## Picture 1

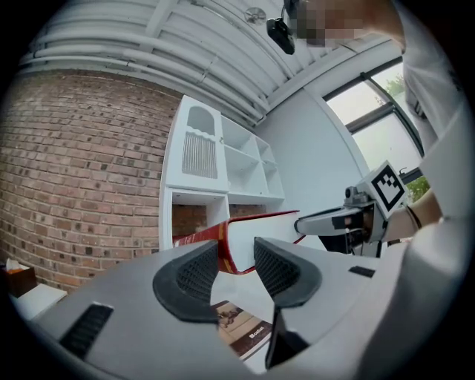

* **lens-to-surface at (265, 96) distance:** 151.5 centimeters
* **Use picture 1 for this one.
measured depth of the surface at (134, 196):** 50.4 centimeters
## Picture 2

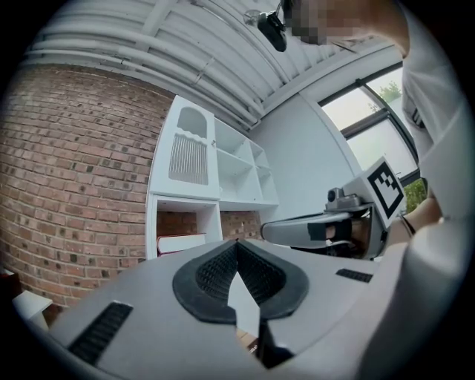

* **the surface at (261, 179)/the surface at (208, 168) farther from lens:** the surface at (261, 179)
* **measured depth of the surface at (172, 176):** 39.8 centimeters
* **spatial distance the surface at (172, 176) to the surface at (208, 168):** 18.1 centimeters
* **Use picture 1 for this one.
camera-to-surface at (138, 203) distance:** 50.9 centimeters
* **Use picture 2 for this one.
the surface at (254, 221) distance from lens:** 113.9 centimeters
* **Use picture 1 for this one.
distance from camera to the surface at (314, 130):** 105.6 centimeters
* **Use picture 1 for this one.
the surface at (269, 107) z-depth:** 139.2 centimeters
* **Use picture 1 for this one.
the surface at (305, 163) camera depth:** 105.1 centimeters
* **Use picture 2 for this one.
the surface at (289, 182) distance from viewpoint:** 105.5 centimeters
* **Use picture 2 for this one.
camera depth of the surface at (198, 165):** 50.2 centimeters
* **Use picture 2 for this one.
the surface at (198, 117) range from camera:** 62.3 centimeters
